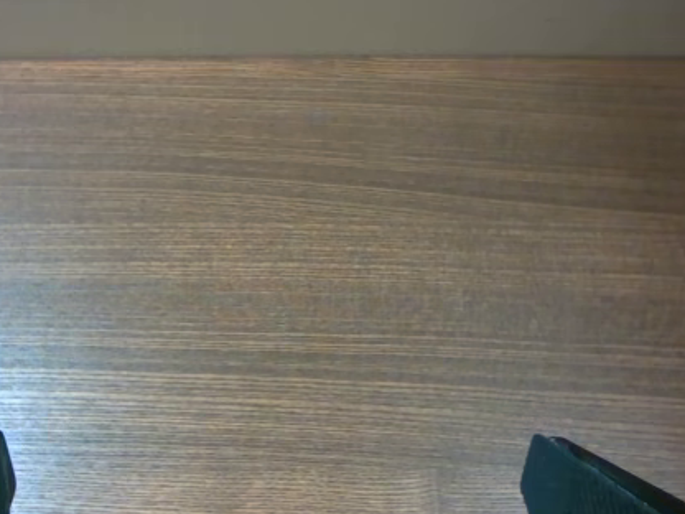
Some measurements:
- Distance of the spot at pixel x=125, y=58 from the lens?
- 373mm
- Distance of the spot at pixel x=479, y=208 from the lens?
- 351mm
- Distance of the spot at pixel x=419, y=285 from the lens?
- 323mm
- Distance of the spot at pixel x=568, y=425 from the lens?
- 297mm
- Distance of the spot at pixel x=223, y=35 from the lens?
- 359mm
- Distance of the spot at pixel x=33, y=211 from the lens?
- 314mm
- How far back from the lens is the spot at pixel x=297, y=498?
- 263mm
